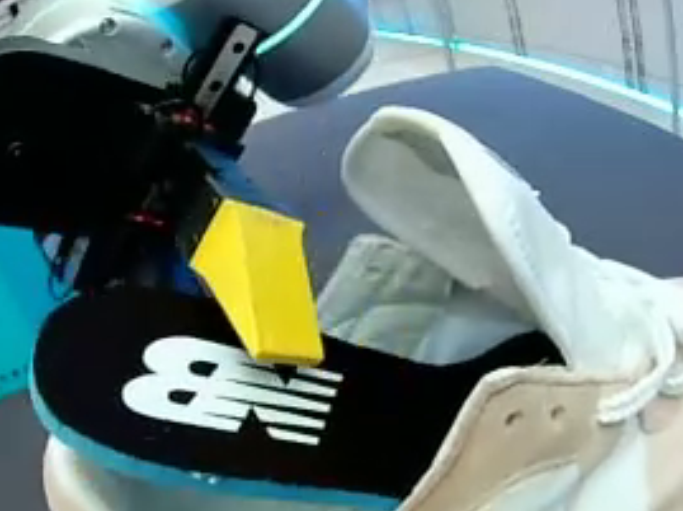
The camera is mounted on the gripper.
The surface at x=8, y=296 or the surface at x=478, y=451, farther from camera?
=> Looks like the surface at x=8, y=296.
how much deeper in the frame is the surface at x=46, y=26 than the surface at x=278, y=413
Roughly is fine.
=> 13 centimetres farther.
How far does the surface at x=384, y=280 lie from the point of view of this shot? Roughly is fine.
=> Roughly 17 centimetres from the viewpoint.
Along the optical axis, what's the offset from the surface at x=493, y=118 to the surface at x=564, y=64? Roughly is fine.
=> 356 centimetres farther.
